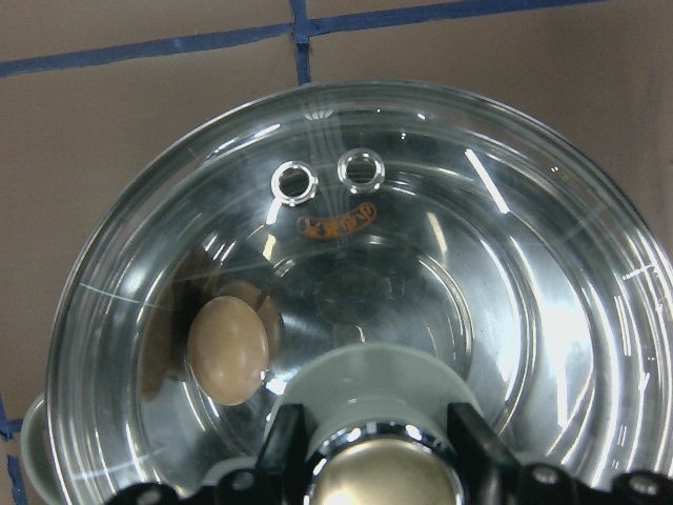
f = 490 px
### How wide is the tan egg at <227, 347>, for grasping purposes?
0.041 m.

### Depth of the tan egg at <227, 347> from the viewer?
0.253 m.

